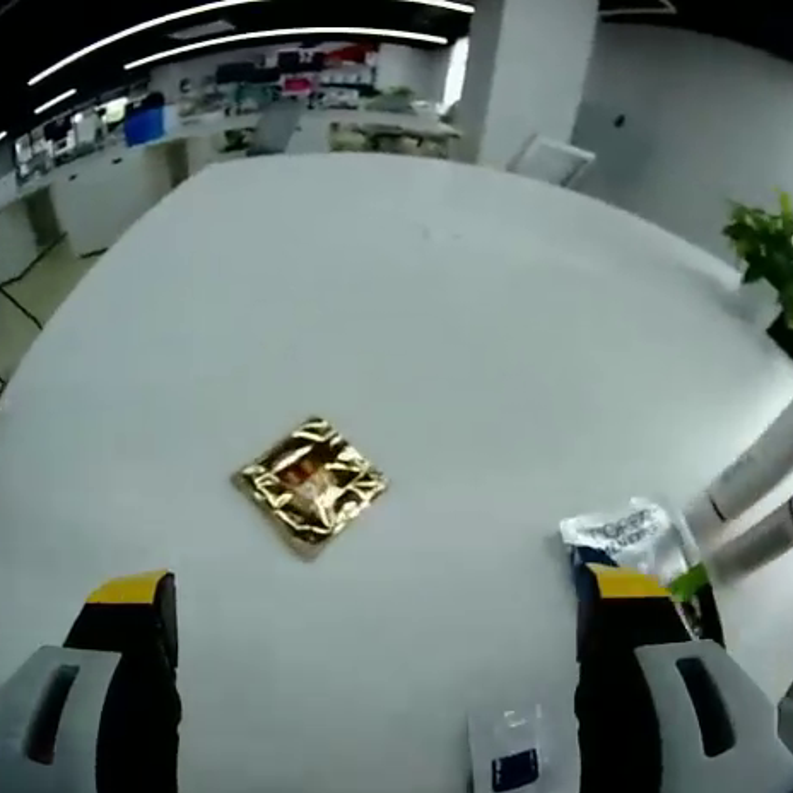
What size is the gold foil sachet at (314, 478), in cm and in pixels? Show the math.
Real size ≈ 6.0 cm
Edges: (272, 518), (351, 444)
Size in pixels = √((351 - 272)² + (518 - 444)²) = 108 px
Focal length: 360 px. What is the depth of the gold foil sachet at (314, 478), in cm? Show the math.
Distance from the camera = focal length · real size / size in pixels = 360 · 6.0 / 108 = 20.0 cm
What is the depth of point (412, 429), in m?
0.22
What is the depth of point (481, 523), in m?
0.18
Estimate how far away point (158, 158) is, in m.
1.55
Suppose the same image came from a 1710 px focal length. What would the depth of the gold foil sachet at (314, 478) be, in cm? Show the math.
Distance from the camera = focal length · real size / size in pixels = 1710 · 6.0 / 108 = 95.0 cm
